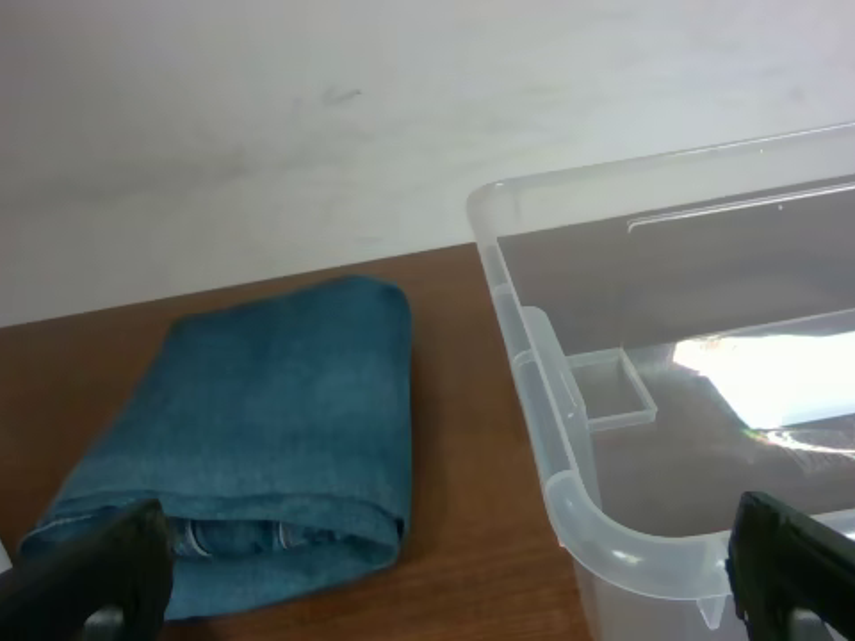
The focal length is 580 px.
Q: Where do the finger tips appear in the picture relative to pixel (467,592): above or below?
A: above
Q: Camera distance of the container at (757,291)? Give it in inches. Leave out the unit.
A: 15.5
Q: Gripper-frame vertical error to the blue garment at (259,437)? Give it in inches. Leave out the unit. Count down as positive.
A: 4.9
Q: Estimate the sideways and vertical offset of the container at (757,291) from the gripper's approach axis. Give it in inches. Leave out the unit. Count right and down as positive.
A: [8.1, 3.2]
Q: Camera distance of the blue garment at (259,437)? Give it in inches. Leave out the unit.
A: 12.5
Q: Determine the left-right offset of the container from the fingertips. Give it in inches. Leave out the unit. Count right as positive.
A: 8.1
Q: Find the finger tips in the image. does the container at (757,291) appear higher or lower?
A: higher
